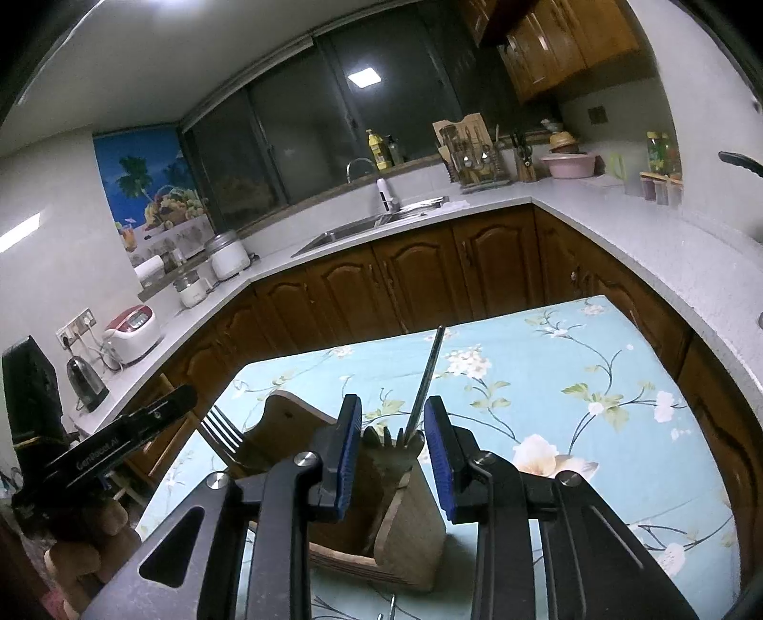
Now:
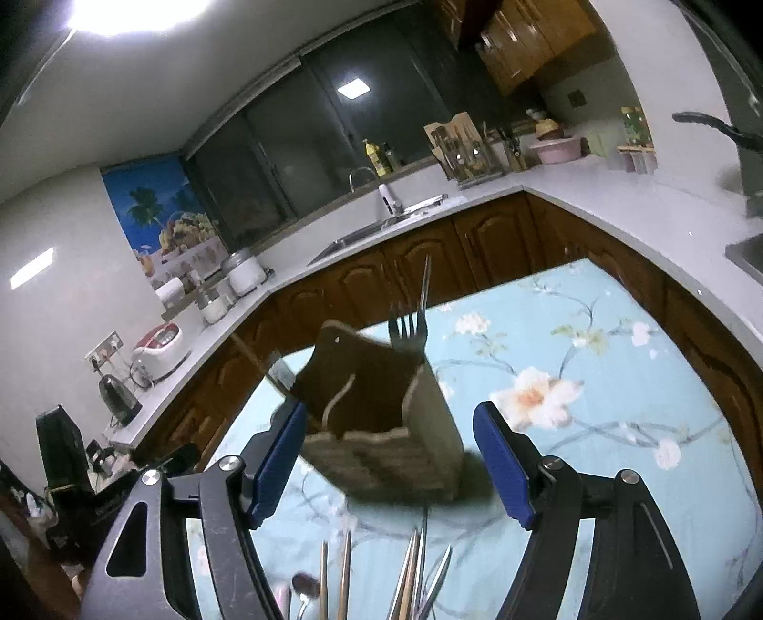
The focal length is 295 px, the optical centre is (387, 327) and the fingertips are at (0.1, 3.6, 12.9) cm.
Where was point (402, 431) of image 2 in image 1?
[370, 561]
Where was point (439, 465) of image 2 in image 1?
[417, 575]
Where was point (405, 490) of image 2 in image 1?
[371, 578]
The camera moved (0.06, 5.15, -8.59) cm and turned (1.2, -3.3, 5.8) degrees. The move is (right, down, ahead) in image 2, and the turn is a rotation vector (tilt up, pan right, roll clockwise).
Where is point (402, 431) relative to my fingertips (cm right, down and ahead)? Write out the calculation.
Match in image 1: (370, 561)
Lens distortion: too large to triangulate
Estimated depth ≈ 20.6 cm
Right of the camera ≈ 1.1 cm
Down from the camera ≈ 7.6 cm
From the fingertips = (right, down, depth) − fingertips = (1.1, 7.6, 20.6) − (0.1, 3.6, 12.9) = (1.0, 4.0, 7.7) cm
Between the fingers? no
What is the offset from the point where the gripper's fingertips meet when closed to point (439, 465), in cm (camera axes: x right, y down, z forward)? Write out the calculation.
Match in image 1: (417, 575)
Lens distortion: too large to triangulate
Estimated depth ≈ 22.3 cm
Right of the camera ≈ 4.4 cm
Down from the camera ≈ 11.4 cm
From the fingertips = (right, down, depth) − fingertips = (4.4, 11.4, 22.3) − (0.1, 3.6, 12.9) = (4.3, 7.8, 9.4) cm
Between the fingers? no
